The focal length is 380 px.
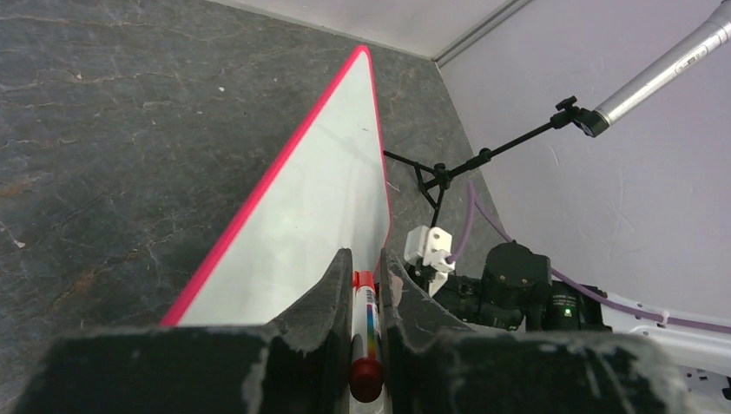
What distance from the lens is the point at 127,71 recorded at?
43.3 cm

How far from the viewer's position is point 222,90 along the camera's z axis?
1.683 feet

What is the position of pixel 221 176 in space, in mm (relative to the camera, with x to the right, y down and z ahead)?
(-178, -38, 467)

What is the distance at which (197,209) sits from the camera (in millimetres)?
434

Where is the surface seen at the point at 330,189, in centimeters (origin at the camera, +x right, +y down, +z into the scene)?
(-3.1, -1.5, 33.6)

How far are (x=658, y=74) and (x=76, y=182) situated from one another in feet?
2.175

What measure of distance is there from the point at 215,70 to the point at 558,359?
0.568m

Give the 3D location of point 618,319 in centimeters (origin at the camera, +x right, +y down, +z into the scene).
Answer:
(28.1, 12.5, 40.8)

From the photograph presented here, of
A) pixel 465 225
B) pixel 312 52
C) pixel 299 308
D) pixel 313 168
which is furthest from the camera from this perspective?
pixel 465 225

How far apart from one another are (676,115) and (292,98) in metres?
0.714

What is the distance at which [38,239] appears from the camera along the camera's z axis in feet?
1.086

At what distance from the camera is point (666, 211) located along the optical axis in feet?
2.376

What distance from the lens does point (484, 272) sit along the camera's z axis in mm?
407

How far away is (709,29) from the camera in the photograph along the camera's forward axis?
43.6cm

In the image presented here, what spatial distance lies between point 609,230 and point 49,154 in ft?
3.085

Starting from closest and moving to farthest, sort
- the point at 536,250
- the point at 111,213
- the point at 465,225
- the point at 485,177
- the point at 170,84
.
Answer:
the point at 111,213 < the point at 170,84 < the point at 465,225 < the point at 536,250 < the point at 485,177

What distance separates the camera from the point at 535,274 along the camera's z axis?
0.388 metres

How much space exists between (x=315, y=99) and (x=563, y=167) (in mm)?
582

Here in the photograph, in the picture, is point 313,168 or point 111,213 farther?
point 111,213

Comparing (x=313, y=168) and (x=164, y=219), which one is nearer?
(x=313, y=168)

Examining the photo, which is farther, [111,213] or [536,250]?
[536,250]

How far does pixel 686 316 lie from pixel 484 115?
650 millimetres

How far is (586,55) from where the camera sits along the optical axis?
0.785 m
